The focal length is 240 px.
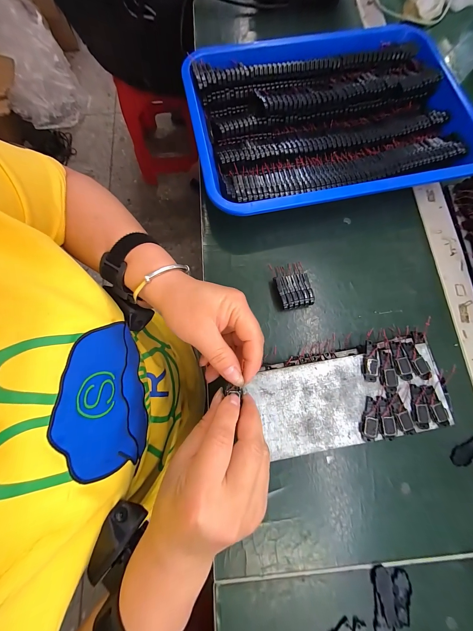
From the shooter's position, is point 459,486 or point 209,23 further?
point 209,23

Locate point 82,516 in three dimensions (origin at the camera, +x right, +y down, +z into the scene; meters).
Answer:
(-0.112, 0.144, 0.187)

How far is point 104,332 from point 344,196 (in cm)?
28.9

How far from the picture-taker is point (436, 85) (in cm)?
29.8

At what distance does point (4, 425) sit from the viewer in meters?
0.167

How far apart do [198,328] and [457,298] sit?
318mm

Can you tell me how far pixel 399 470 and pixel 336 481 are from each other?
0.066 metres

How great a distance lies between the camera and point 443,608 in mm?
237

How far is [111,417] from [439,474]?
12.91 inches

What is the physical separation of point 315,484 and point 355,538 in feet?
0.188

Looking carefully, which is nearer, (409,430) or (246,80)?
(409,430)

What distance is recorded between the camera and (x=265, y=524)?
0.246 m

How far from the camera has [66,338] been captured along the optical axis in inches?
7.48

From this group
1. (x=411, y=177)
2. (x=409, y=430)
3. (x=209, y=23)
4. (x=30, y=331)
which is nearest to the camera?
(x=30, y=331)

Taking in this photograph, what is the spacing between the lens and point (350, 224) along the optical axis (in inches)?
11.89

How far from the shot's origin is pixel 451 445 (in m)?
0.258

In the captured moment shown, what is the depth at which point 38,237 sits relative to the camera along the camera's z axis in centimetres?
17.8

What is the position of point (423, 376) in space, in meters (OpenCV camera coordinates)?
(0.189, 0.058, 0.241)

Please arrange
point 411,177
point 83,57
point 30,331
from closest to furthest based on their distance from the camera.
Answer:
point 30,331, point 411,177, point 83,57

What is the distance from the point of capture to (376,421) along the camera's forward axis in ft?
0.760

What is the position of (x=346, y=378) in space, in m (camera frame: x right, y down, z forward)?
(0.112, 0.060, 0.242)

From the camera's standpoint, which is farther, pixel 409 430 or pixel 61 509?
pixel 409 430

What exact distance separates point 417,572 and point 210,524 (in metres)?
0.234
